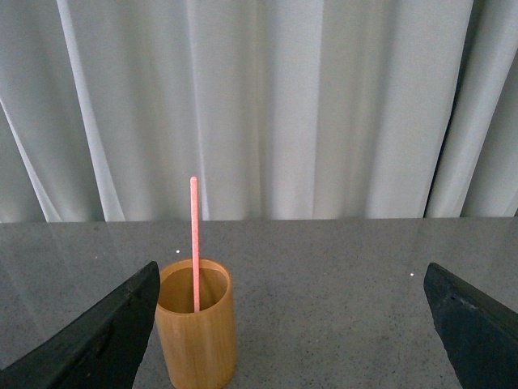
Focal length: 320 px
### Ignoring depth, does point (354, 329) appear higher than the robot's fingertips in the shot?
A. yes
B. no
B

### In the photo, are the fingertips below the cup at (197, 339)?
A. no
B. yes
A

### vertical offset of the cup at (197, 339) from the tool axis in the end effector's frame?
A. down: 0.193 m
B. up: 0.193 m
A

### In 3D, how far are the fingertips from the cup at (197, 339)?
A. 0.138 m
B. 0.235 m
B

